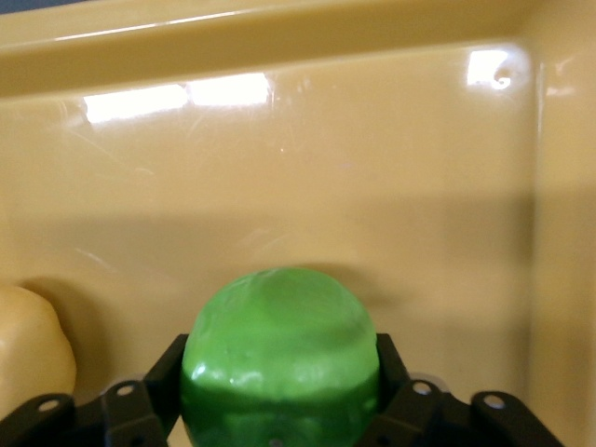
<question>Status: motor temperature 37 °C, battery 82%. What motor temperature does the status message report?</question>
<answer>The motor temperature is reported as 37 °C.</answer>
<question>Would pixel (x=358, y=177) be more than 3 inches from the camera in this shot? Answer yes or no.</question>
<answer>Yes</answer>
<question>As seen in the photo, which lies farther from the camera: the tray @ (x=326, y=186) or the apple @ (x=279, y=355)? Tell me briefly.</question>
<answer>Probably the tray.</answer>
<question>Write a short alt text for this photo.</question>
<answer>A black gripper at a shiny green rounded object in a yellowish tray, with a pale yellow object to the left.</answer>
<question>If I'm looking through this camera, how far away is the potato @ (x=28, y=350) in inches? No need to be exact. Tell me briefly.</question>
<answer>Somewhere near 6 inches.</answer>
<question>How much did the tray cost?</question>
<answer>Can't tell from the photo.</answer>
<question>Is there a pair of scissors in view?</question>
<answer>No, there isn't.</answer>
